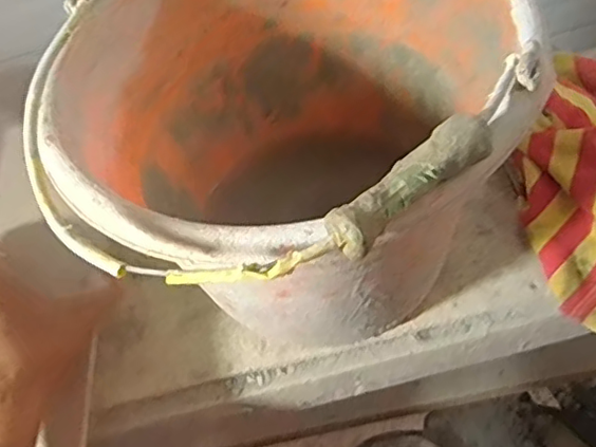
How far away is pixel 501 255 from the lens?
46.7 cm

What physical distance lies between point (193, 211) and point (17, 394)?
0.179 metres

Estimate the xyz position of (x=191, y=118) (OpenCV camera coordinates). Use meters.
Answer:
(-0.079, -0.078, 0.483)

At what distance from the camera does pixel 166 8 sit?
17.11 inches

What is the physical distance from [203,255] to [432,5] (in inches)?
10.21

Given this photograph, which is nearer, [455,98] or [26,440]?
[26,440]

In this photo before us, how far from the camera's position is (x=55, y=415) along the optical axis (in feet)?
1.376

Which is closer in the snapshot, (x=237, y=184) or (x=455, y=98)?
(x=455, y=98)

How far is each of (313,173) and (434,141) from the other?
0.944 ft

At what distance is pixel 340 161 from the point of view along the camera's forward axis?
536mm

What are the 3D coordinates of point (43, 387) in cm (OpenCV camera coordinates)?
(-14.7, 9.5, 38.2)

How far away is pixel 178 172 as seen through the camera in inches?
18.81

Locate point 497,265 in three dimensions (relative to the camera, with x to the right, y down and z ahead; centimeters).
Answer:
(14.8, 3.1, 46.3)

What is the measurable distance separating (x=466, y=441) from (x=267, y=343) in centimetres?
123.6

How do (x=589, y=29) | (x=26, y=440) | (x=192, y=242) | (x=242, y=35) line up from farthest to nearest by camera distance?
(x=589, y=29), (x=242, y=35), (x=26, y=440), (x=192, y=242)

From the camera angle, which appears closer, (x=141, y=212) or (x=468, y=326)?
(x=141, y=212)

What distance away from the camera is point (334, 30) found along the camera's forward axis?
1.585 ft

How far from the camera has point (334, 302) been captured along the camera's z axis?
36.3 cm

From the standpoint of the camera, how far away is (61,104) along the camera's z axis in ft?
1.121

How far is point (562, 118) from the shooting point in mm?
467

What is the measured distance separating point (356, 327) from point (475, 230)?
0.143m

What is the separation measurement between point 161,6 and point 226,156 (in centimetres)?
13.4

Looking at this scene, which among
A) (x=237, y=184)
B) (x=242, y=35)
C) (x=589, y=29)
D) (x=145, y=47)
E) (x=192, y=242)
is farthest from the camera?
(x=589, y=29)
